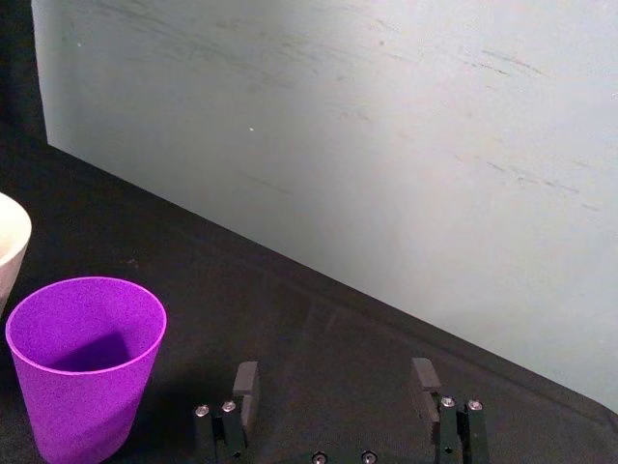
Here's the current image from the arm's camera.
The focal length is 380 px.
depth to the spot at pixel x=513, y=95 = 56.0 cm
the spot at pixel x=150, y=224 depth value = 39.9 cm
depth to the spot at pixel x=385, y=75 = 60.6 cm
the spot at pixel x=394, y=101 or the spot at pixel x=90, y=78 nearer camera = the spot at pixel x=394, y=101
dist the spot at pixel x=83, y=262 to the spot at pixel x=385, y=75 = 50.6 cm
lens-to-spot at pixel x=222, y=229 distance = 43.4 cm
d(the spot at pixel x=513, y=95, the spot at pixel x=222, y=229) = 46.7 cm
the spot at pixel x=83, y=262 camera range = 32.7 cm
